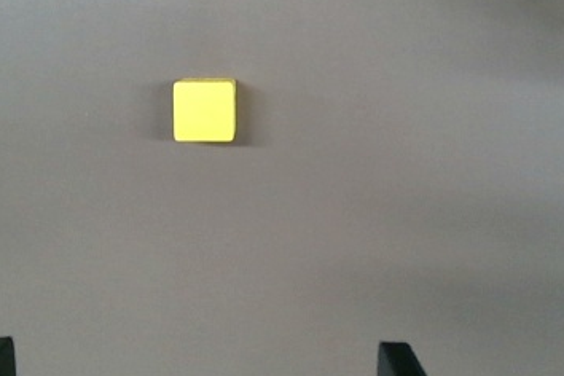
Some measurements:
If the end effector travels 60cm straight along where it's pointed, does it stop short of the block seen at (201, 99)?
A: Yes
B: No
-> B
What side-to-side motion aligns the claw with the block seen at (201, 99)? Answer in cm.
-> Left 2.0cm
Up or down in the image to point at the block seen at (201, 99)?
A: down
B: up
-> B
